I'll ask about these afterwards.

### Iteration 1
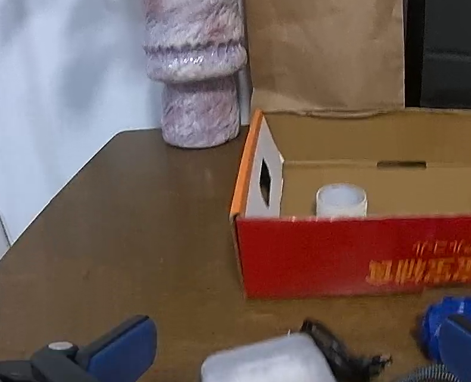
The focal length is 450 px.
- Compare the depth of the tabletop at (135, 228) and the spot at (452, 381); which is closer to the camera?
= spot at (452, 381)
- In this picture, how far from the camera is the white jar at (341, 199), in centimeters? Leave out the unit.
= 38.4
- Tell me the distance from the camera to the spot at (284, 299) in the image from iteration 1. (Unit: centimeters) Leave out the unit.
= 31.5

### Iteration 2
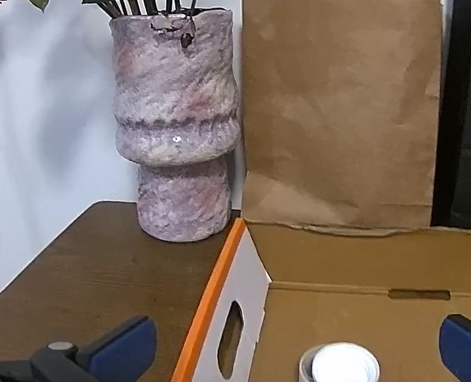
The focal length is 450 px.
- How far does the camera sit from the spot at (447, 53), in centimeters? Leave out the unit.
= 42.8
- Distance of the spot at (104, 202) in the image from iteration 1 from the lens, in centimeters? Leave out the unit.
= 48.0
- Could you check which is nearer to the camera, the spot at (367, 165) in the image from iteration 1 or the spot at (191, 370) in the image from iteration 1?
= spot at (191, 370) in the image from iteration 1

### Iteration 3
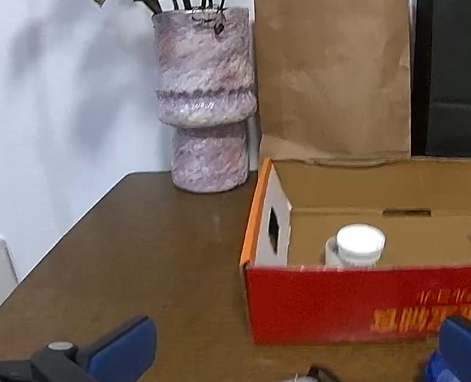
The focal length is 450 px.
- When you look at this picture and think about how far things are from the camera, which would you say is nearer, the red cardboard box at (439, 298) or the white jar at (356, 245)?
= red cardboard box

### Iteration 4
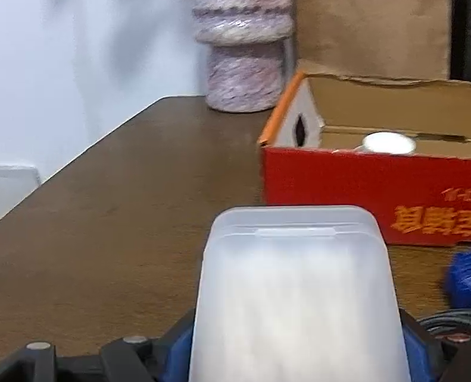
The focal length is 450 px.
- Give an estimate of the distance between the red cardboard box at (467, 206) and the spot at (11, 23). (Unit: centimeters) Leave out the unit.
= 85.6
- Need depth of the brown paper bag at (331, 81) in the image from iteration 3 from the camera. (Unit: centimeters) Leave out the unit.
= 55.7
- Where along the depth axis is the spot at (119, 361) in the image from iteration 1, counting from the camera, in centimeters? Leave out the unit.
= 11.4
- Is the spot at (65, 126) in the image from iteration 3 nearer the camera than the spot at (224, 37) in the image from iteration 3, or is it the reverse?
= spot at (224, 37) in the image from iteration 3
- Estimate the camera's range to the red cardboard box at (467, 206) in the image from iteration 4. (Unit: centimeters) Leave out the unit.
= 26.2
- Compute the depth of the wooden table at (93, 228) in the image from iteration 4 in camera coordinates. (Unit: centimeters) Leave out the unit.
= 34.9
